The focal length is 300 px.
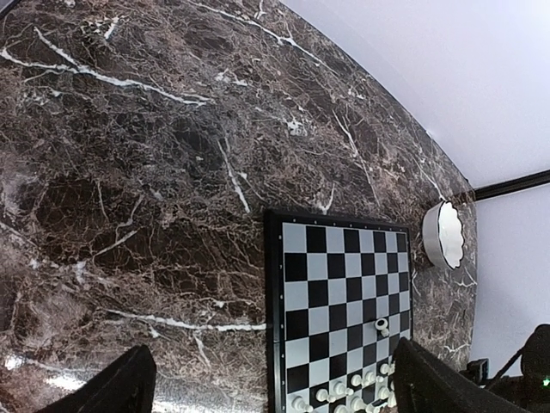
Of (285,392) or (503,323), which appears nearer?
(285,392)

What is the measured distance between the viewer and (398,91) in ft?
1.92

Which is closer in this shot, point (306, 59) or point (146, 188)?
point (146, 188)

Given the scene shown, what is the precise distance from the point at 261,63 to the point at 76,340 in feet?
1.28

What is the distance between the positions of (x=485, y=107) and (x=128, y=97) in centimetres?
71.5

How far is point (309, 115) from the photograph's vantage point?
0.40 m

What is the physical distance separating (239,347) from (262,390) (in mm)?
61

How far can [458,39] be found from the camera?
416mm

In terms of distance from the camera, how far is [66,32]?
234mm

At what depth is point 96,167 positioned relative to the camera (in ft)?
0.79

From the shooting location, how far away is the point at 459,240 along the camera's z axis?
1.791ft

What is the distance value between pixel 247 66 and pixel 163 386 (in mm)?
383

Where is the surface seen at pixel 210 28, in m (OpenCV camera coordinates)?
(-0.076, -0.239, 0.341)

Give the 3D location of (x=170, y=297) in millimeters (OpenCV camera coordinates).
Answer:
(-90, 83, 255)

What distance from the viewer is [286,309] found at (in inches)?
11.83

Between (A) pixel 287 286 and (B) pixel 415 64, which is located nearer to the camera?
(A) pixel 287 286

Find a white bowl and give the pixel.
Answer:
(443, 234)

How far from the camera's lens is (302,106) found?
400 mm
